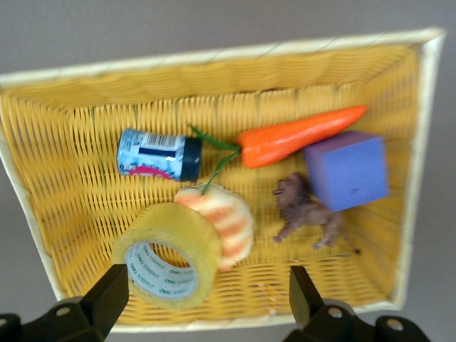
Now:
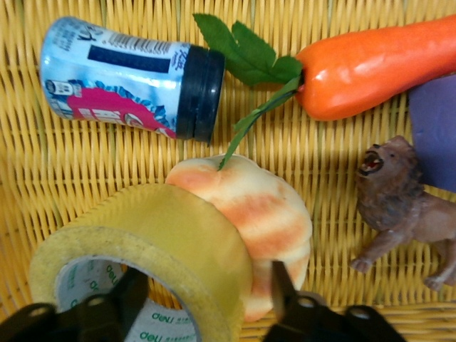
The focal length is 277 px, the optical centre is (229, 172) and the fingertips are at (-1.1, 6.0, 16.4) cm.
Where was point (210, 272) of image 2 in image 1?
[200, 246]
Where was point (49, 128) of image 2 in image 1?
[107, 173]
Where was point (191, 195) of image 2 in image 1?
[188, 208]
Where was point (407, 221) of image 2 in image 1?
[300, 216]
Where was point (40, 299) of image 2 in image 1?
[116, 262]
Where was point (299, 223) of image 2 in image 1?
[243, 220]
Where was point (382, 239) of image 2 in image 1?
[288, 225]
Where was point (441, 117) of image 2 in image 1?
[313, 164]
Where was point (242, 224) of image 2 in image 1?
[214, 221]
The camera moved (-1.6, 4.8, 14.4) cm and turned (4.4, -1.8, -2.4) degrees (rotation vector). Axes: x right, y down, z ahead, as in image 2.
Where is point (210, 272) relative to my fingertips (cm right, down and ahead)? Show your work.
Match in image 1: (200, 246)
Lens distortion: small
Corrected for the turn = (200, 246) rotated by (-4.4, 1.8, 2.4) degrees = (205, 268)
Shift in x = 205 - 210 = -5 px, too small to triangulate
Depth by eye: about 11.9 cm
Right of the camera = (x - centre x) * depth / focal length = (210 - 229) * 11.9 / 277 = -0.8 cm
Down from the camera = (y - centre y) * depth / focal length = (272 - 172) * 11.9 / 277 = 4.3 cm
Offset = (right, down, depth) - fingertips = (-0.8, 4.3, 11.9) - (-1.1, 6.0, 16.4) = (0.3, -1.7, -4.5) cm
Between the fingers? no
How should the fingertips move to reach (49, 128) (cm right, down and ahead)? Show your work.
Match in image 1: (107, 173)
Lens distortion: small
Corrected for the turn = (107, 173) rotated by (-4.4, 1.8, 2.4) degrees = (117, 189)
Shift in x = 117 - 49 = 68 px
Pixels from centre = 117 - 229 = -112 px
Depth = (focal length * move right - pixels from centre * move ahead) / shift = (277 * (-1.6) - (-112) * 14.4) / 68 = (-443.2 - (-1612.8)) / 68 = 1169.6 / 68 = 17.2 cm
Right of the camera = (x - centre x) * depth / focal length = (49 - 229) * 17.2 / 277 = -11.2 cm
Down from the camera = (y - centre y) * depth / focal length = (128 - 172) * 17.2 / 277 = -2.7 cm
Offset = (right, down, depth) - fingertips = (-11.2, -2.7, 17.2) - (-1.1, 6.0, 16.4) = (-10.1, -8.7, 0.8) cm
Between the fingers? no
